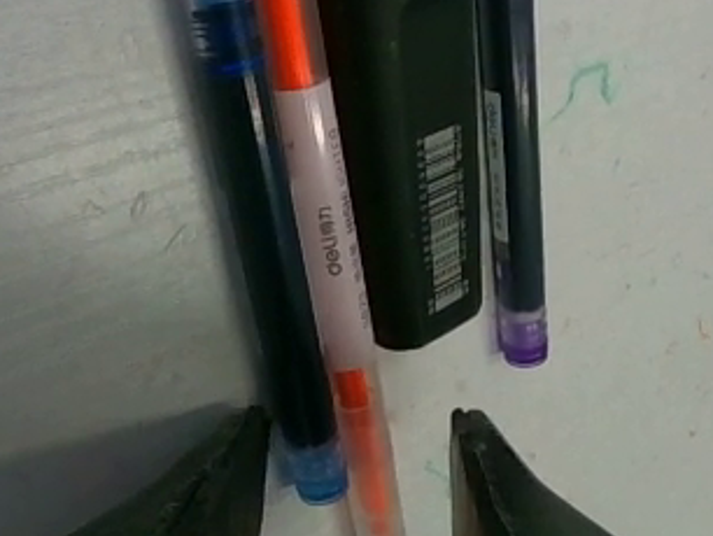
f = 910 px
- How far off is the orange pen located at x=306, y=161 from whoever took this picture? Tell me briefly.
- Looking through the camera, the orange pen located at x=306, y=161 is about 13.8 cm away.
- Check whether the distance from the camera to the black highlighter located at x=392, y=103 exceeds 7.6 cm. Yes or no?
- yes
- Find the distance between the blue pen located at x=224, y=103 and the camera. Tell me briefly.
- The blue pen located at x=224, y=103 appears at a camera distance of 12.9 cm.
